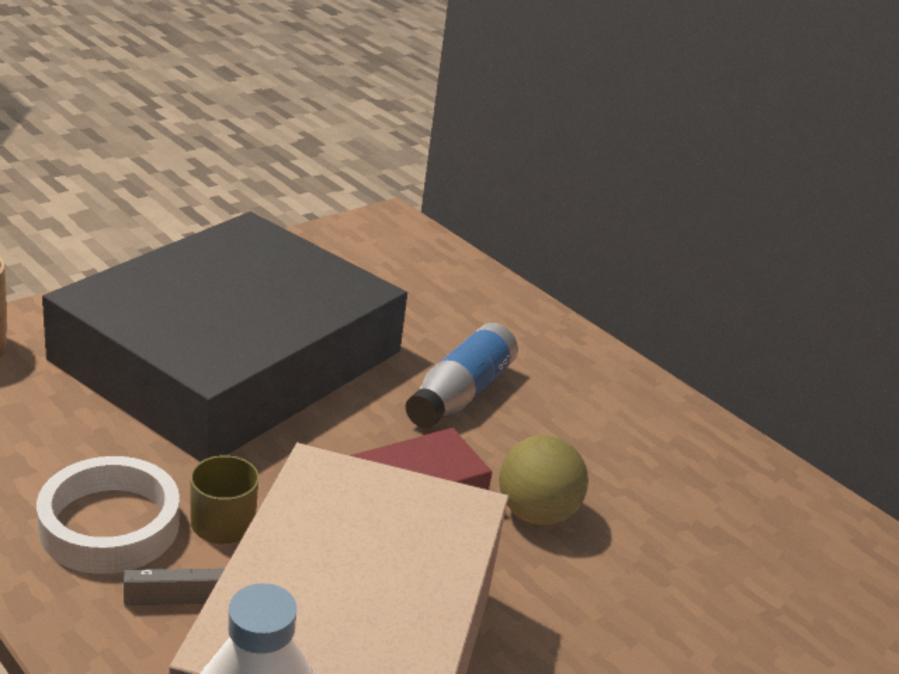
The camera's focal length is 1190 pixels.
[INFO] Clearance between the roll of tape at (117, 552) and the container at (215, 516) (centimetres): 0.8
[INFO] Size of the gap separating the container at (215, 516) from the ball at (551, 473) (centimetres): 17.8
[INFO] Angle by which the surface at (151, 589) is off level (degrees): 89
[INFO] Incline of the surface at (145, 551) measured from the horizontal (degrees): 90
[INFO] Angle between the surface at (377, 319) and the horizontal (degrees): 90
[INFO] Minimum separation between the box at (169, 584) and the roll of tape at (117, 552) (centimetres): 2.1
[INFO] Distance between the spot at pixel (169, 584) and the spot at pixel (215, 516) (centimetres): 6.5
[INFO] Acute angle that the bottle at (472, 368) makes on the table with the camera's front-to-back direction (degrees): 26
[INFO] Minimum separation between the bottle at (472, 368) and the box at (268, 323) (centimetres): 5.3
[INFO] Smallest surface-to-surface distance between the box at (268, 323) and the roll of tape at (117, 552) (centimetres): 4.4
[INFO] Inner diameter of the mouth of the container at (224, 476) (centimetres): 4.5
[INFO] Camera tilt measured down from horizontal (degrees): 33
